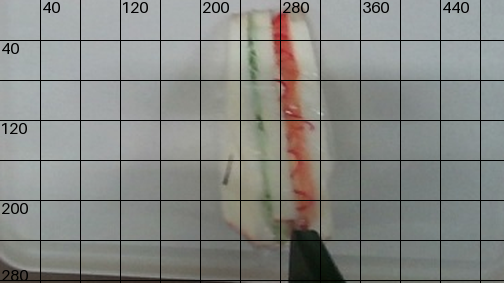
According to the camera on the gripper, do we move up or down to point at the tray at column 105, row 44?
up
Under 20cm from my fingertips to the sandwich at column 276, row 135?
Yes
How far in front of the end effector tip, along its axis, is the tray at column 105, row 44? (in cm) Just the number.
20.0
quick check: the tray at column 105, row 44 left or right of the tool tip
left
